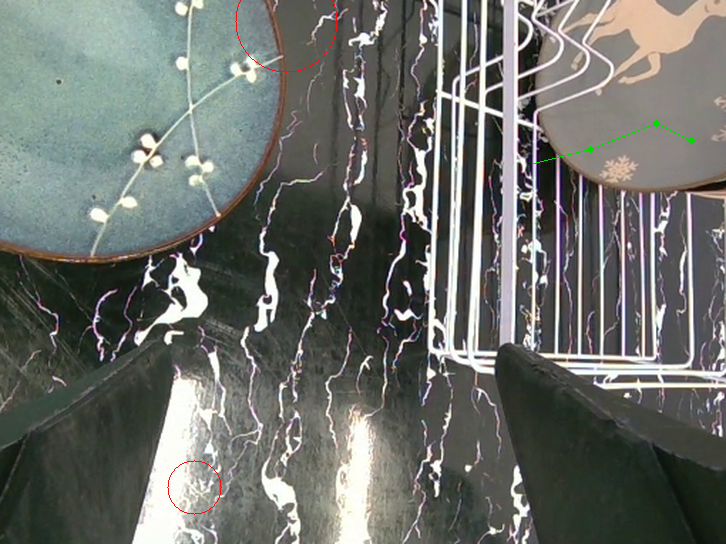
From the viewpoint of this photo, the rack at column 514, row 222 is 0.317 m away.
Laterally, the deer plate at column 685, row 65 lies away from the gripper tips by 0.237 m to the right.
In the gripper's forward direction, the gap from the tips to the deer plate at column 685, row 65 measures 0.283 m.
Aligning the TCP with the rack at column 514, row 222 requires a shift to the right.
